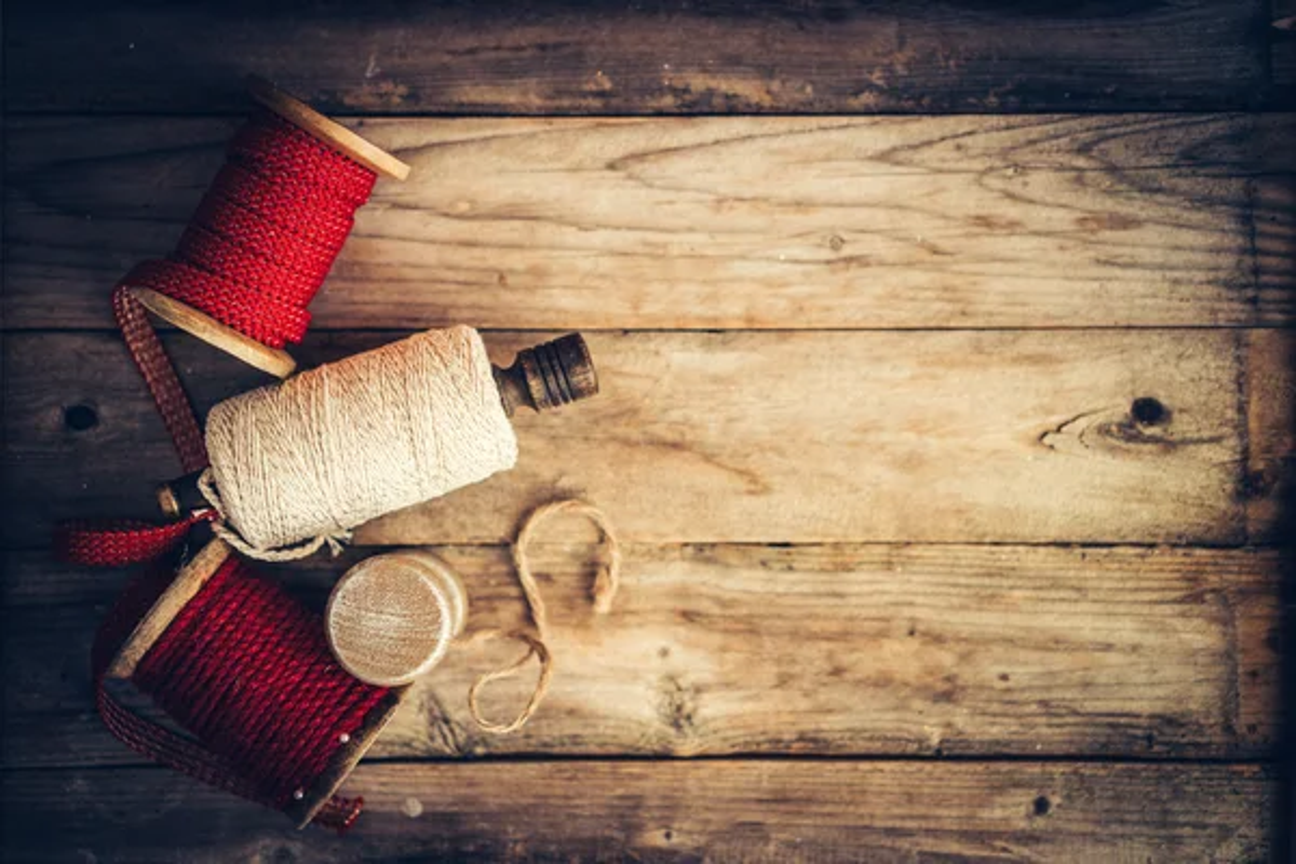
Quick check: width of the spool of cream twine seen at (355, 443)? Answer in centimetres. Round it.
5
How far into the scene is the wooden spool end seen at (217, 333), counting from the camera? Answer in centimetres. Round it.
41
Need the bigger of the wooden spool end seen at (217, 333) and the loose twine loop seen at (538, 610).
loose twine loop
